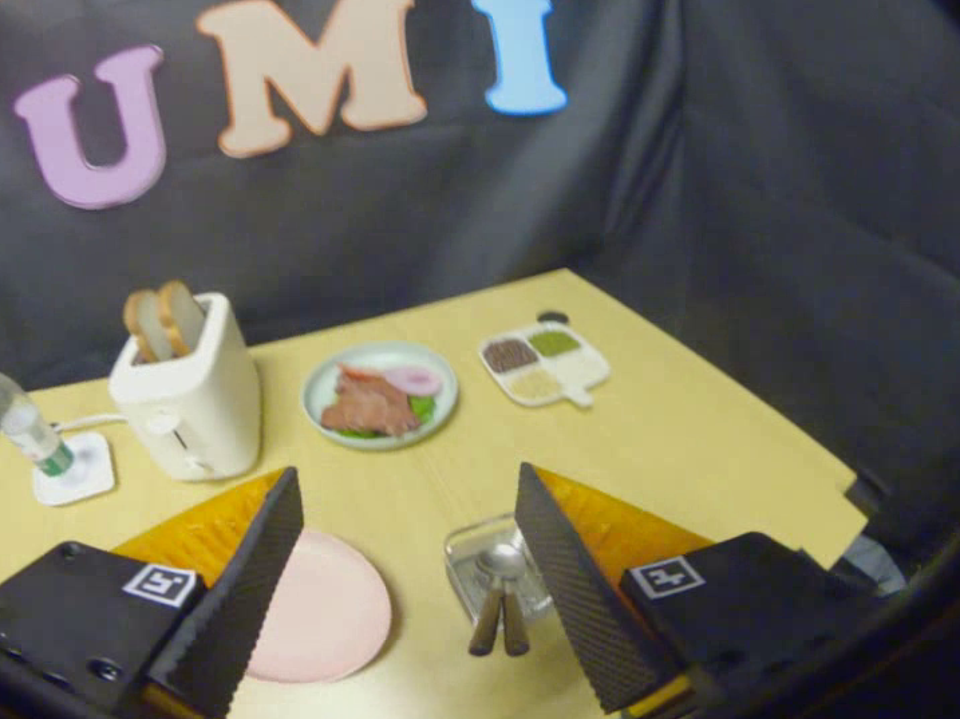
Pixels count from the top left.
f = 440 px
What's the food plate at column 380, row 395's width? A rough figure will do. Best guess: 20cm.
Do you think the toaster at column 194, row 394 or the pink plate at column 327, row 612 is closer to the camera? I'd say the pink plate.
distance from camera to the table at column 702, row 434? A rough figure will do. 45cm from the camera.
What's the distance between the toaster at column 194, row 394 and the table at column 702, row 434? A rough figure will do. About 58cm apart.
